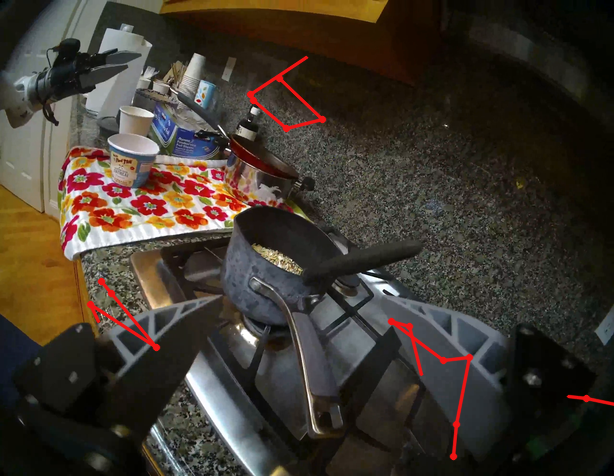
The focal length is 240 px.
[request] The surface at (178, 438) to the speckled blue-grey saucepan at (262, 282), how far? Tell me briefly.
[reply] About 17 cm, straight-line.
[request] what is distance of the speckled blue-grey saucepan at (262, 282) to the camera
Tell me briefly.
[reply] About 25 cm from the camera.
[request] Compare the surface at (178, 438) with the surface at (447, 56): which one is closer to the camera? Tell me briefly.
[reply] The surface at (178, 438), it seems.
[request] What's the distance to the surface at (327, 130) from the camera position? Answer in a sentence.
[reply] I'd say 73 cm.
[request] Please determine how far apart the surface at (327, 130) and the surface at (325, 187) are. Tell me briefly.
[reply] 18 cm
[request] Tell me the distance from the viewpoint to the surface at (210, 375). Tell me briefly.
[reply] Close to 23 cm.
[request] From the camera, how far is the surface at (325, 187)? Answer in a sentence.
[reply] I'd estimate 75 cm.
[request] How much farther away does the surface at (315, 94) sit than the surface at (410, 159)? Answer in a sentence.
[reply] It's 15 cm deeper.
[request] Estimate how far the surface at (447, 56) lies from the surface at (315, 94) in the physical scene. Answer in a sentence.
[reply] I'd say 41 cm.
